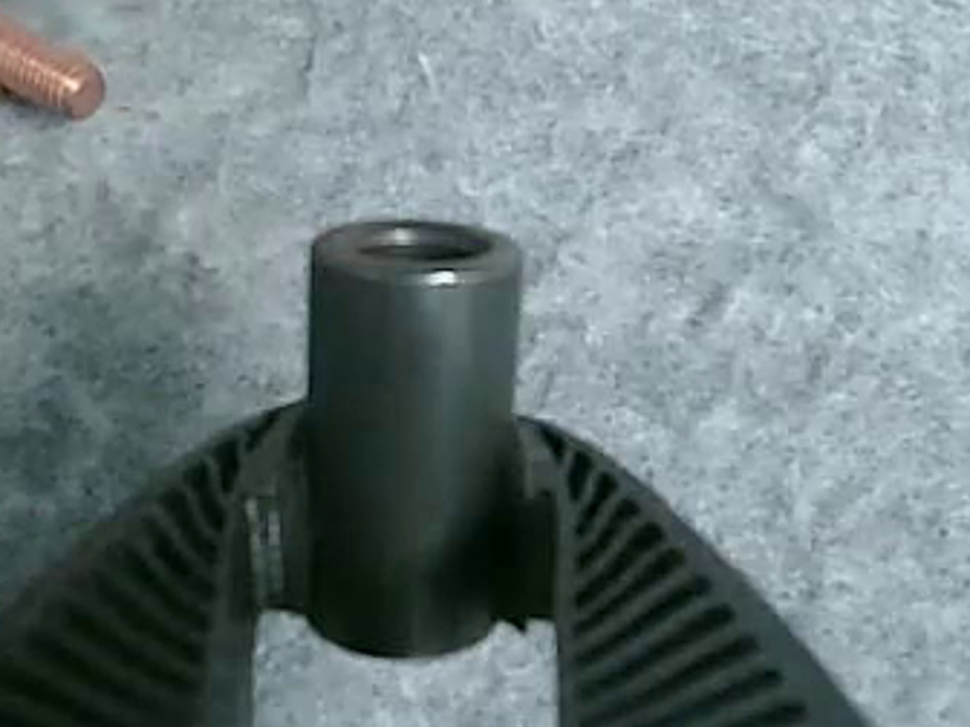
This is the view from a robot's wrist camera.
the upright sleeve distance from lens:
11.0 centimetres.
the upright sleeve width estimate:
1.8 centimetres.
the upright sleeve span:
3.9 centimetres.
